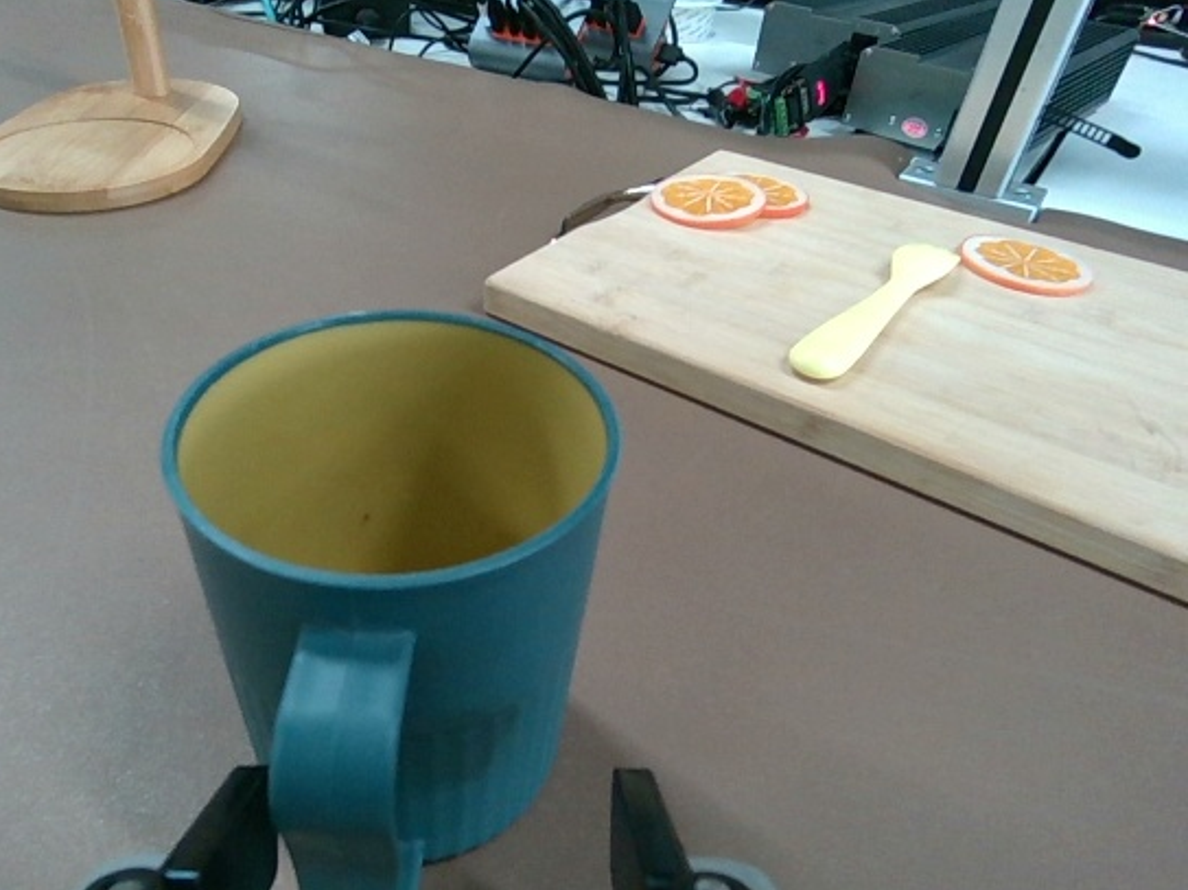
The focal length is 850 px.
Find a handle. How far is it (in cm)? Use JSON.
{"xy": [344, 794], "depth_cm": 11.7}
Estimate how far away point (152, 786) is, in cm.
20.2
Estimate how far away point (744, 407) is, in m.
0.323
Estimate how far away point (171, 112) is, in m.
0.545
